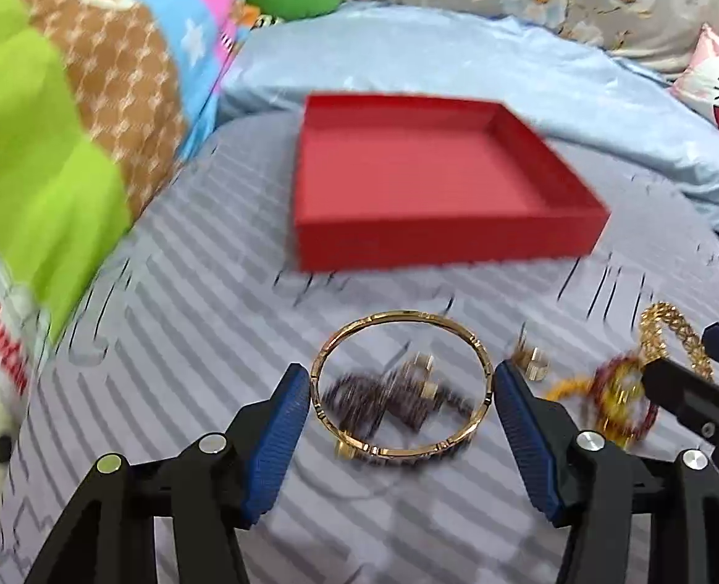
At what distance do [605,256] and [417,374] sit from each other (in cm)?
21.5

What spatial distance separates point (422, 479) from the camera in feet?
0.581

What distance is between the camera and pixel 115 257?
27.3 centimetres

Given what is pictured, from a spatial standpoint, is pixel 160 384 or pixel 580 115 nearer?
pixel 160 384

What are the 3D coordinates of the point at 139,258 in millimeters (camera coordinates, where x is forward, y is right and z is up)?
(271, -179, 24)

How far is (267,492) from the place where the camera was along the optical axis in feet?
0.259

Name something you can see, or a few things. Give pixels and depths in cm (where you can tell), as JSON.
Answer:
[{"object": "thin gold bangle", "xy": [482, 362]}, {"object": "empty red tray", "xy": [442, 244], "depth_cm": 25.6}]

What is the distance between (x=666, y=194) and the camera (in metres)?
0.384

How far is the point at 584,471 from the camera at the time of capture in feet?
0.213

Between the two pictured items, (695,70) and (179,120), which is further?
(695,70)

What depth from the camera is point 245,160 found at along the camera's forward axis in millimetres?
373

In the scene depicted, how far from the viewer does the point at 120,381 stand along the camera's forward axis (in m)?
0.202

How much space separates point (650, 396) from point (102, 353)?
0.302 m

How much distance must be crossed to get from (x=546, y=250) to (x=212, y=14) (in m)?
0.524

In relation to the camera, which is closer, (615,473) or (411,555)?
(615,473)

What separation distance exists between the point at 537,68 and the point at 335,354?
0.734 meters

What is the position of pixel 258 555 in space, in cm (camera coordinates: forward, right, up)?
(14.7, -5.2, -12.8)

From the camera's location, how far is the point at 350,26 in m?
0.743
